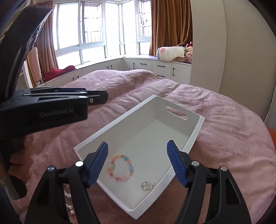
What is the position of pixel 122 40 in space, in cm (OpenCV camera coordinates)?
(-43.6, -201.4, 236.1)

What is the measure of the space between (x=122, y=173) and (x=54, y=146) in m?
0.260

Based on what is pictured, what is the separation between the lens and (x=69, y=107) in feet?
0.214

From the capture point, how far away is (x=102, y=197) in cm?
18.5

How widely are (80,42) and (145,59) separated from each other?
145.4cm

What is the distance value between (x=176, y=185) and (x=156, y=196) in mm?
110

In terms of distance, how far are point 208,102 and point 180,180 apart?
53.7cm

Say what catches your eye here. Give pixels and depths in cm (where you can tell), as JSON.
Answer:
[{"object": "colourful bead bracelet", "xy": [121, 167]}, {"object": "white tray", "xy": [119, 122], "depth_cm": 25.1}]

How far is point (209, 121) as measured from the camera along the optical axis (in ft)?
1.184

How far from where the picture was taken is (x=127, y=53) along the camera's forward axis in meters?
2.534

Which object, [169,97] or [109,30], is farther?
[109,30]

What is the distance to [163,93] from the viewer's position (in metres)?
0.566

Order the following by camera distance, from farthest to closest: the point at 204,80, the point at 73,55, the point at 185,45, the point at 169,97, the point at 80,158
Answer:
the point at 73,55
the point at 185,45
the point at 204,80
the point at 169,97
the point at 80,158

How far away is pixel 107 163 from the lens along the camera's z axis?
0.858 feet

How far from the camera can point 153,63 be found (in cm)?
161.0

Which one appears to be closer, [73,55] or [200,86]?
[200,86]

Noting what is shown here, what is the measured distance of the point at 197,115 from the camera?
0.267m

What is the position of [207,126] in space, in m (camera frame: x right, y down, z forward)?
(0.262, 0.047, 0.339)
